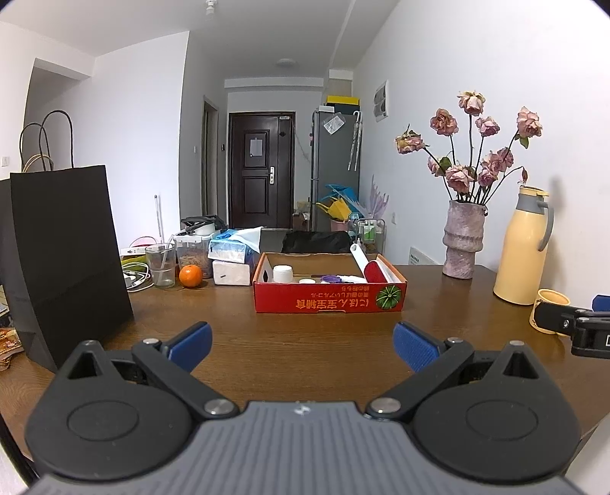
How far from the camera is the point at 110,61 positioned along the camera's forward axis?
215.4 cm

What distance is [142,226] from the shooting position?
272.1cm

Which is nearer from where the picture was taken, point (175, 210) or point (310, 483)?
point (310, 483)

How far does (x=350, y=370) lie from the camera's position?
40.6cm

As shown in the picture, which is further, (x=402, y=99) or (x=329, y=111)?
(x=329, y=111)

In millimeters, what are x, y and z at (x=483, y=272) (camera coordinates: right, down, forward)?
(620, 64, 846)

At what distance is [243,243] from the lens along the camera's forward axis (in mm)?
696

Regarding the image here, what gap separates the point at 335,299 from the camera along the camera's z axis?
1.893ft

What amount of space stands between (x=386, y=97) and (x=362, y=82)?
101.2 centimetres

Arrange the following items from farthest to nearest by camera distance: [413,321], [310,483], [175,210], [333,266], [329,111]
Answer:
[329,111]
[175,210]
[333,266]
[413,321]
[310,483]

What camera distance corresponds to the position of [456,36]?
3.091 ft

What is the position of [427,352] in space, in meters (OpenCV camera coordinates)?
(0.049, 0.039, 0.101)

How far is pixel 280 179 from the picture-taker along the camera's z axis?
15.702ft

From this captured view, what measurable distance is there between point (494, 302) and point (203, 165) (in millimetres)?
3746

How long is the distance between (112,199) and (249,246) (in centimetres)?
280.3

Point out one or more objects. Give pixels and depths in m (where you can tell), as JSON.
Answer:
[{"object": "black paper bag", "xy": [65, 244], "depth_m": 0.342}, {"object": "white jar", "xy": [283, 273], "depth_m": 0.629}, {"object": "red cardboard box", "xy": [328, 299], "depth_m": 0.575}, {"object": "glass", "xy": [162, 265]}]

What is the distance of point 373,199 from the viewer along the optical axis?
264.4 centimetres

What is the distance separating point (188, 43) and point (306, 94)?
2492mm
